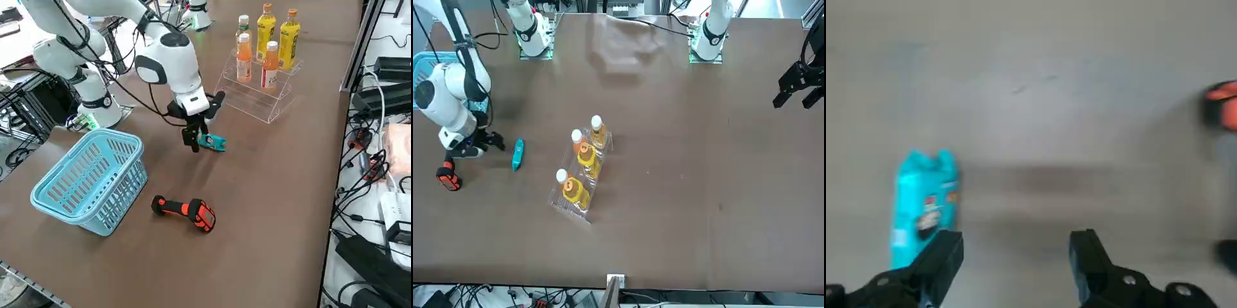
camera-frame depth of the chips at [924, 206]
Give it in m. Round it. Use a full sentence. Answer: Seen from the camera, the chips at [924, 206] lie at a depth of 0.22 m.
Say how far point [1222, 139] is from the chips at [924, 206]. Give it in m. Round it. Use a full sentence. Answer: Between point [1222, 139] and the chips at [924, 206], the distance is 0.31 m.
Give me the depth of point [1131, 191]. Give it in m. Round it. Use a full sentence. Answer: The estimated depth of point [1131, 191] from the camera is 0.26 m.
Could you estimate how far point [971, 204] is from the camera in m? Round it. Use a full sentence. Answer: Measured from the camera, point [971, 204] is 0.27 m away.
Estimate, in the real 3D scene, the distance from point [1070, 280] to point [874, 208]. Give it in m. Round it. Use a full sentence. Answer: As the crow flies, point [1070, 280] to point [874, 208] is 0.23 m.
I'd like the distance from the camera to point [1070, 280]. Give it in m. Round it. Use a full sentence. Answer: Relative to the camera, point [1070, 280] sits at a depth of 0.27 m.
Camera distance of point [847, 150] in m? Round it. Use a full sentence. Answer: Looking through the camera, point [847, 150] is about 0.26 m away.
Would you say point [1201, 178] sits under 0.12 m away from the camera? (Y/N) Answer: N
